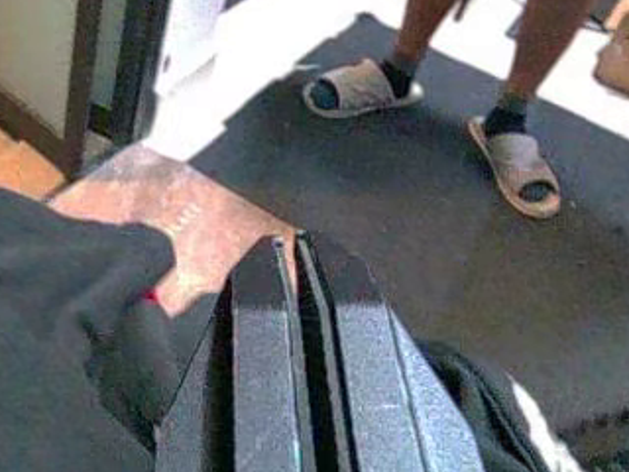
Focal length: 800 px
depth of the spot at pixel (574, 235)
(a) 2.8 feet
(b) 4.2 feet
(b)
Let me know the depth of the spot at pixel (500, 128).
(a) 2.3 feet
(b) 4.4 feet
(b)
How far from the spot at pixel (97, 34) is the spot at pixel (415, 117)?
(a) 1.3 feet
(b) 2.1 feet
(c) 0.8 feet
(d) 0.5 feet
(b)
